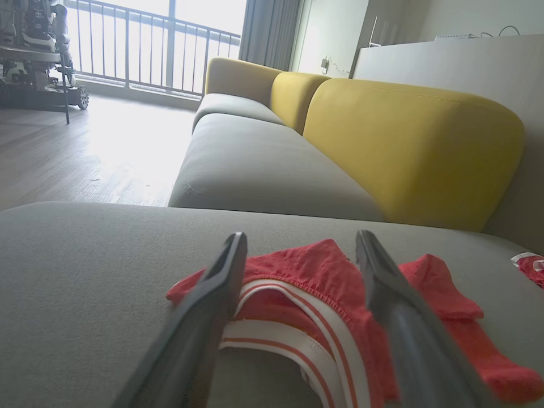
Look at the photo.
Operator: Tell me the distance between the camera and pixel (154, 36). Use meters.
Robot: 3.021 m
Operator: What's the distance to the yellow backrest located at (412, 147) from the camera position? Use meters.
Robot: 0.716 m
Operator: Camera-to-pixel (279, 362) range? Use meters.
Robot: 0.246 m
Operator: Find the depth of pixel (85, 173). Use meters.
Robot: 1.349 m
Operator: Which is more close to camera, pixel (132, 355) or pixel (474, 51)?
Robot: Pixel (132, 355)
Operator: Farther one, pixel (522, 299) or the jersey located at (311, 271)?
Robot: Pixel (522, 299)
Operator: Estimate the distance that separates pixel (474, 51) and the jersey located at (311, 271). Use meters.
Robot: 1.088 m
